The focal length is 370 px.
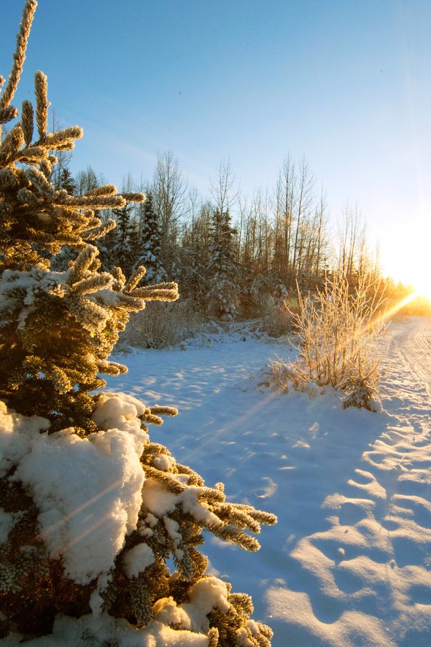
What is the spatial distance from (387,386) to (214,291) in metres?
11.6

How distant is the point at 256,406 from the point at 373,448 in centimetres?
166

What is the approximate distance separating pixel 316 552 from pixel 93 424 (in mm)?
1996

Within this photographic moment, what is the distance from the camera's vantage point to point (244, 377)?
6.69 metres

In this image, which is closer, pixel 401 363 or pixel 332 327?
pixel 332 327

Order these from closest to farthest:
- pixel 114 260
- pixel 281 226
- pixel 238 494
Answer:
pixel 238 494 → pixel 114 260 → pixel 281 226

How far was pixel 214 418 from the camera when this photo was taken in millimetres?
4593

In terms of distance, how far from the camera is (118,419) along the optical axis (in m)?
1.00

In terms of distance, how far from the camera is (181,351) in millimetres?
9917

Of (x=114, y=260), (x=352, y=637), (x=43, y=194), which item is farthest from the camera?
(x=114, y=260)

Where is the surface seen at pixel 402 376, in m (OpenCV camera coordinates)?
(3.72, 1.05, 7.24)

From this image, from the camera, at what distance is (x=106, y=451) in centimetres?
87

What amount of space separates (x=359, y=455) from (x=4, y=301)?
3745 millimetres

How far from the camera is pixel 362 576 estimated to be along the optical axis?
6.93ft

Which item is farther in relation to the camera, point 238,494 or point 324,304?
point 324,304

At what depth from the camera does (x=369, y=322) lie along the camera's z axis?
5.47 m

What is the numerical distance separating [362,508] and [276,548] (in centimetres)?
87

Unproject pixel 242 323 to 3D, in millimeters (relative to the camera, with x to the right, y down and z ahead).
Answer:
(1125, -15, 15124)

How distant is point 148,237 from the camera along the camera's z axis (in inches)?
805

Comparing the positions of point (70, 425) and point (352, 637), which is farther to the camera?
point (352, 637)

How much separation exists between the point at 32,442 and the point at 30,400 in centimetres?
14

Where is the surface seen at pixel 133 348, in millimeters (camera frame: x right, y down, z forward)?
(-2030, 608, 9156)

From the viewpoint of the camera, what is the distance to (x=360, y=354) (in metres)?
5.12
